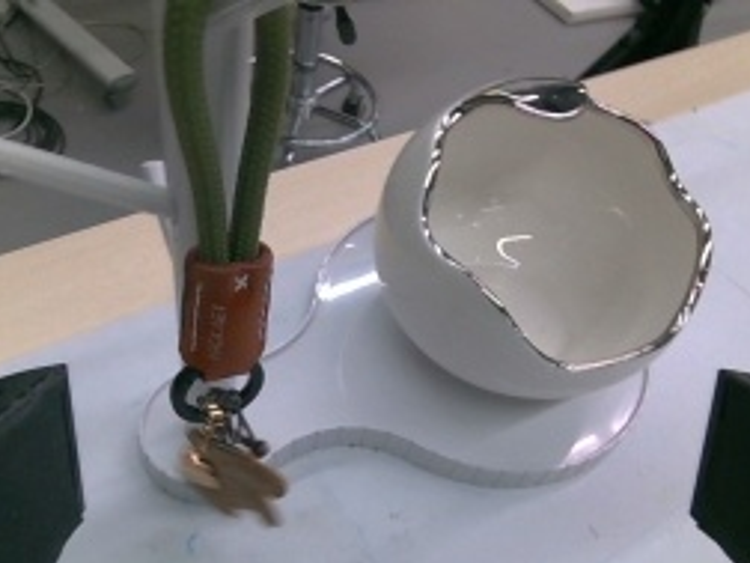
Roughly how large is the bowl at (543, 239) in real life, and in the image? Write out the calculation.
Real span ≈ 12.4 cm
Edges: (453, 108), (619, 380)
Span in pixels = √((619 - 453)² + (380 - 108)²) = 319 px
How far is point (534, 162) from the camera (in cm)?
29.2
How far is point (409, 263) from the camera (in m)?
0.25
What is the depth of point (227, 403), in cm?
20.8
